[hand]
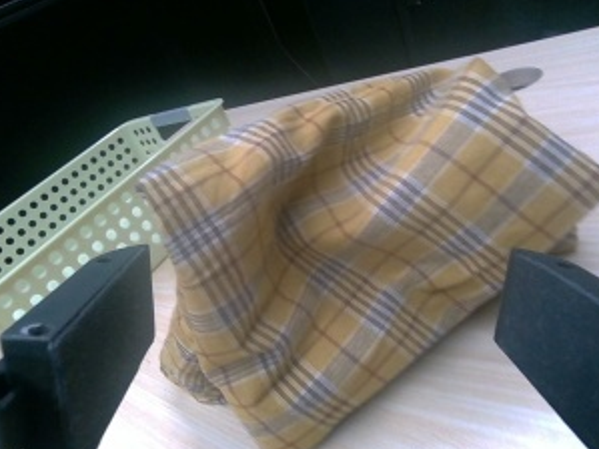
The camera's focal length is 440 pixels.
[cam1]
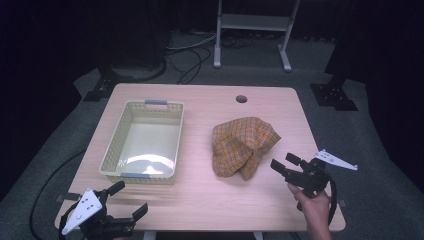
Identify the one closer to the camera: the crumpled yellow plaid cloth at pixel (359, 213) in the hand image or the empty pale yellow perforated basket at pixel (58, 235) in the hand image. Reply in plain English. The crumpled yellow plaid cloth, I think.
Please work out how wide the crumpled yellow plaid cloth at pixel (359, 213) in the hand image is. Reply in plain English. I'd put it at 12.4 cm.
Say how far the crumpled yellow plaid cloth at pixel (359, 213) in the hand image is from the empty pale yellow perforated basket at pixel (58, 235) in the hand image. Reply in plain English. I get 24.8 cm.
